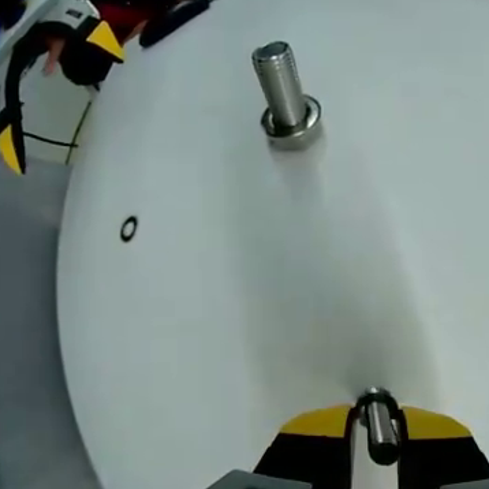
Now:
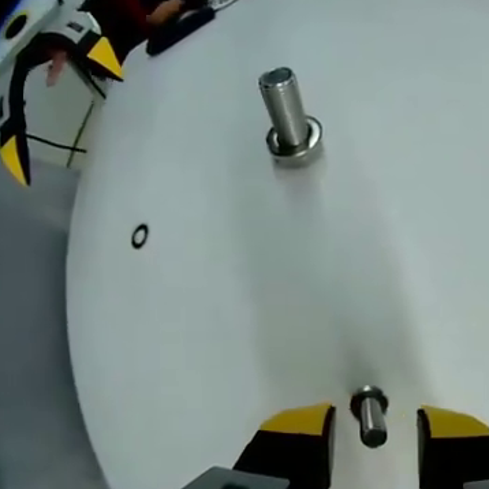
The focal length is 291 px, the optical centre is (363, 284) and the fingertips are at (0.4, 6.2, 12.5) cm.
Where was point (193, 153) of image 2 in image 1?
[184, 140]
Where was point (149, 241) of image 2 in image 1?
[138, 233]
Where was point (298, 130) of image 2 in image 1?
[295, 109]
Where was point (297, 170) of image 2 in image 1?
[294, 152]
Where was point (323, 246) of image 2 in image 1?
[323, 236]
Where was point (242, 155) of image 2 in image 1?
[237, 141]
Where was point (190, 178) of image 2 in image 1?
[182, 165]
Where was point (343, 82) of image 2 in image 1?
[341, 63]
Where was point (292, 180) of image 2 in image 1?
[289, 164]
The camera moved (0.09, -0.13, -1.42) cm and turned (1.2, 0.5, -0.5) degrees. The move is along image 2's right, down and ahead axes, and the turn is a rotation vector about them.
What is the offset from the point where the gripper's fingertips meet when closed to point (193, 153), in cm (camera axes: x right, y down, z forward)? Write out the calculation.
In image 1: (184, 140)
Lens distortion: too large to triangulate
Depth ≈ 17.9 cm
Right of the camera ≈ -13.1 cm
Down from the camera ≈ -10.0 cm
Offset = (right, down, depth) - fingertips = (-13.1, -10.0, 17.9) - (0.4, 6.2, 12.5) = (-13.5, -16.2, 5.4) cm
Between the fingers? no
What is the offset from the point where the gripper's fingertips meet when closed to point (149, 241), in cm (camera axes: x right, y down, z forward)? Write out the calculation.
In image 1: (138, 233)
Lens distortion: too large to triangulate
Depth ≈ 16.5 cm
Right of the camera ≈ -15.3 cm
Down from the camera ≈ -3.1 cm
Offset = (right, down, depth) - fingertips = (-15.3, -3.1, 16.5) - (0.4, 6.2, 12.5) = (-15.7, -9.3, 4.0) cm
Between the fingers? no
